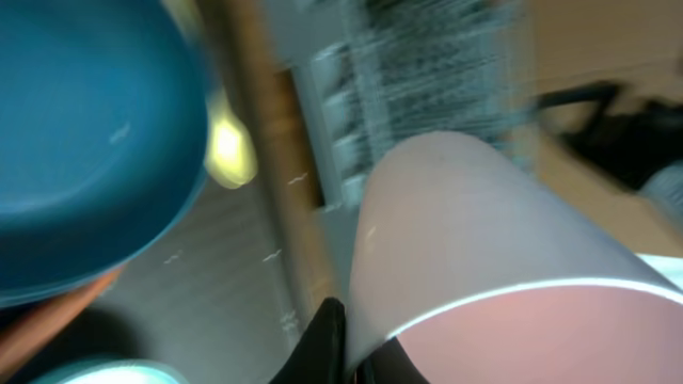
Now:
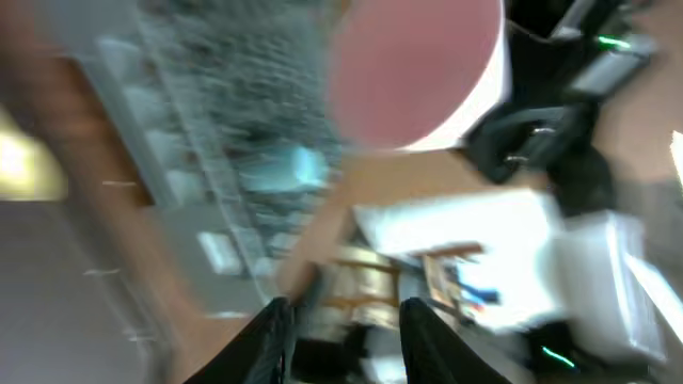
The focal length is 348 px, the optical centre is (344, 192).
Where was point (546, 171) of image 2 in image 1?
moved
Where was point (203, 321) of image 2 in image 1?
hidden
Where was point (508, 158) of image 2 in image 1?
moved
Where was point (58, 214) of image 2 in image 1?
[250, 196]
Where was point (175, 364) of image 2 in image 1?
hidden
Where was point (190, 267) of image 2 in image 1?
[338, 267]
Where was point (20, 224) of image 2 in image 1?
[226, 200]
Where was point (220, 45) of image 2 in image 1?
[402, 60]
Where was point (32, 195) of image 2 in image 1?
[238, 178]
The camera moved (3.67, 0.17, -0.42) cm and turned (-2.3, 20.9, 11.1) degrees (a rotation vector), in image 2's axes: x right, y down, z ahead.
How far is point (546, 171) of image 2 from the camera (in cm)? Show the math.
Match in image 1: it moved, so can't triangulate
Estimated depth ≈ 28.7 cm
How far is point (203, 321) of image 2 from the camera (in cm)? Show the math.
Match in image 1: hidden, so can't triangulate
Estimated depth ≈ 42.2 cm
